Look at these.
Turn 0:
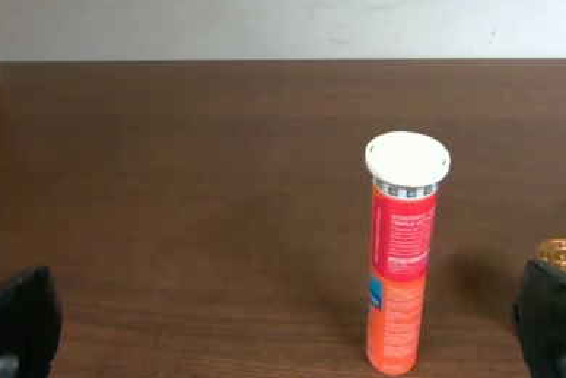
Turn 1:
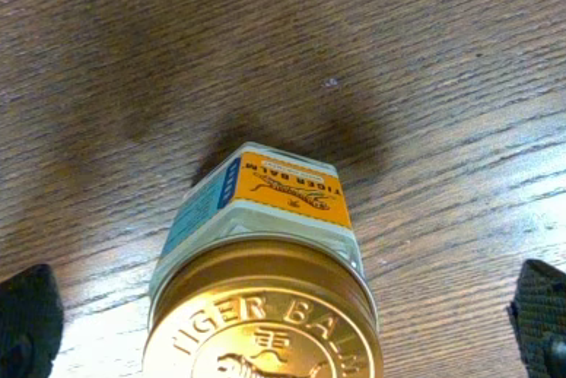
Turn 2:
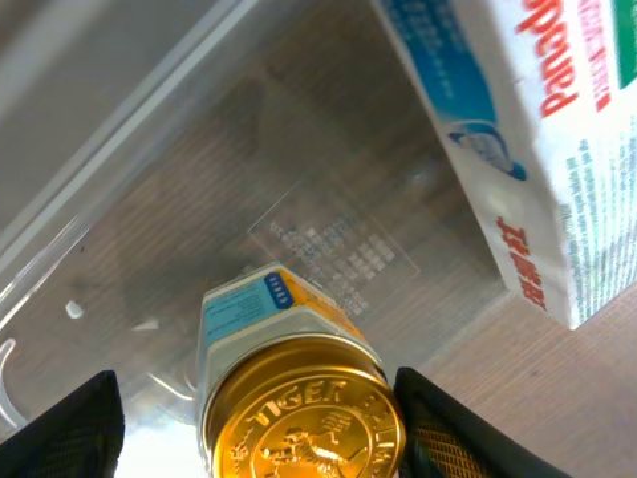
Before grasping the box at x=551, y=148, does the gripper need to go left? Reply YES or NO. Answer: NO
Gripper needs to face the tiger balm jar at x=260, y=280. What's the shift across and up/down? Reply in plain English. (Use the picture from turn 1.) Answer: Move 0.4 cm to the left and 1.6 cm up.
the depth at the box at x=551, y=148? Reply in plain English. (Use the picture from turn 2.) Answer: Around 7.0 cm.
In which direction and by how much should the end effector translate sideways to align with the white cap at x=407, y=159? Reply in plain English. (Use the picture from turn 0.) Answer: Looks like 4.6 cm to the right.
